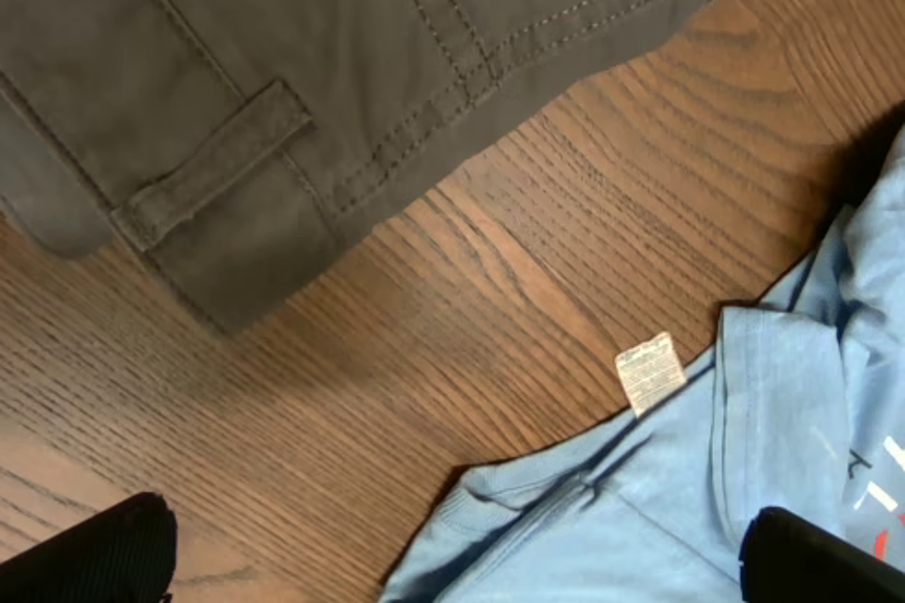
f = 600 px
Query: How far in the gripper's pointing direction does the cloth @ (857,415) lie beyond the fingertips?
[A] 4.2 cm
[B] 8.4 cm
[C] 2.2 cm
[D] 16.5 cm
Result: [D]
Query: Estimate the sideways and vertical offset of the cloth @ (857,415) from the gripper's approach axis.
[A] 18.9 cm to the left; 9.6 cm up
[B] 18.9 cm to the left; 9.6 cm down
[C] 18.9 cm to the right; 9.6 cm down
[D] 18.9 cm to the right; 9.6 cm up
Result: [C]
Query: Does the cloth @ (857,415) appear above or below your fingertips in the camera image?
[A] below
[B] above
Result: [B]
